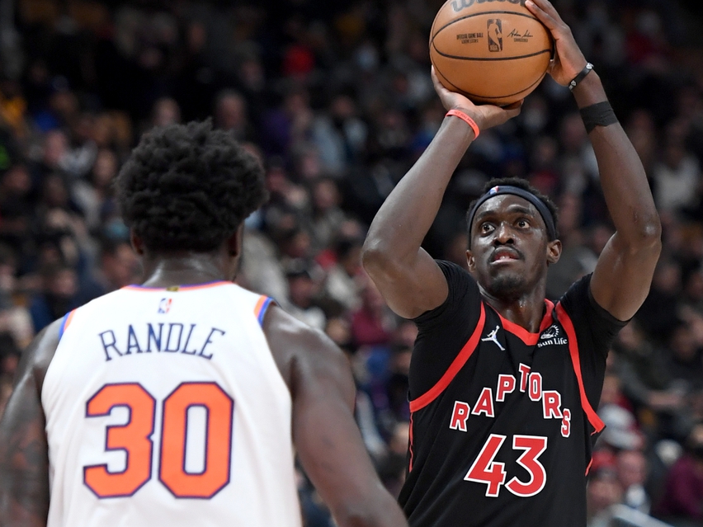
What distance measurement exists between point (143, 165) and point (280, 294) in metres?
15.1

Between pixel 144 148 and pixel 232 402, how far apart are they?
86 cm

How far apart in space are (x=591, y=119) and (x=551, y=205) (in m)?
0.70

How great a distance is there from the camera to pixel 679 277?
28.4 metres

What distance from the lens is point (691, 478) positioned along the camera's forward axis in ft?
69.8

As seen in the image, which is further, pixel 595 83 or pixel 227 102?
pixel 227 102

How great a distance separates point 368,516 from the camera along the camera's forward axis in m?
5.40

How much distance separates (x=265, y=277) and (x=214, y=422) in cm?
1567

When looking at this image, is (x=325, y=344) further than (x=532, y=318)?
No

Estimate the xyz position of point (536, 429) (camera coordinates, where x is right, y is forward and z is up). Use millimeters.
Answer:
(604, 7610, -541)

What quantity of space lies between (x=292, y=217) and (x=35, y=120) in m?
2.66

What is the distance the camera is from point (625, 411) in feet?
74.5

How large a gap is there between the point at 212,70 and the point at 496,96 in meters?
18.1

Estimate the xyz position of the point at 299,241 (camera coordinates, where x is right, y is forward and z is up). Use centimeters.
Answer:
(-48, 2193, 21)

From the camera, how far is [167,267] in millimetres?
5879

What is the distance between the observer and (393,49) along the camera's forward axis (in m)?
30.6

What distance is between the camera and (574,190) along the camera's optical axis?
28.6 m

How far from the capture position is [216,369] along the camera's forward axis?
549 cm

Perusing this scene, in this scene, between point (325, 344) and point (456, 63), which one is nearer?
point (325, 344)

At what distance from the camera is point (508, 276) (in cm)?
804

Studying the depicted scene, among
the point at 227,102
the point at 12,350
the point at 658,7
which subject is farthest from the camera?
the point at 658,7

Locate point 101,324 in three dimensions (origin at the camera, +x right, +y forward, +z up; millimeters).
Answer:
(-606, 5677, -148)

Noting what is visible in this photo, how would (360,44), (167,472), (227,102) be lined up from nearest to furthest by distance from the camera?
(167,472) → (227,102) → (360,44)
